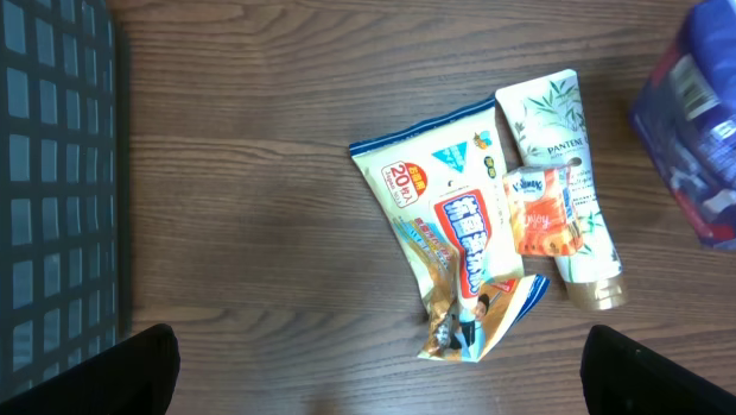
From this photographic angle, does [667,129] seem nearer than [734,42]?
No

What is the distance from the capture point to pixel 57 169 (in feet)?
0.817

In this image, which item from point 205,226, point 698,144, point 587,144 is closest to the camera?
point 698,144

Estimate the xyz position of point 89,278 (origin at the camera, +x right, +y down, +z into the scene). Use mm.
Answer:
(-206, 53, 285)

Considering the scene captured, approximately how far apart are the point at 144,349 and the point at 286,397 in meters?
0.330

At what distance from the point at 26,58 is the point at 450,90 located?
1.011 ft

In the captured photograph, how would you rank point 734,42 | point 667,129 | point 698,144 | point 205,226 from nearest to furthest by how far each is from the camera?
point 734,42
point 698,144
point 667,129
point 205,226

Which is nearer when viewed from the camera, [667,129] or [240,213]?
[667,129]

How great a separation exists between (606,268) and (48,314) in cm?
41.0

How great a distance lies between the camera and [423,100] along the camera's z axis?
0.361 metres

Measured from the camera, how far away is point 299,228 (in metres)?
0.365

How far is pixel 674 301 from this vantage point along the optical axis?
0.374 metres

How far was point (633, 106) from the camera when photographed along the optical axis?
13.20 inches

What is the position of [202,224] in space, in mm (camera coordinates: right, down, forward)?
(-156, 16, 364)

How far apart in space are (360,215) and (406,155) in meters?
0.074

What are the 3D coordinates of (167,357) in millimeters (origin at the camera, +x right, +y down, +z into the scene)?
(-48, 36, 93)

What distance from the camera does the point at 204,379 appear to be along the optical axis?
1.218ft

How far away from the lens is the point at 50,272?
9.60 inches

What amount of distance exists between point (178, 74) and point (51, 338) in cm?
23.6

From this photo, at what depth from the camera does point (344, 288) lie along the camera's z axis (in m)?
0.369

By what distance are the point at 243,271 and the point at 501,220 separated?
0.238 meters

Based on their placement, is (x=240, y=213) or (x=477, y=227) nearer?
(x=477, y=227)

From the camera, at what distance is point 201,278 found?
366 mm
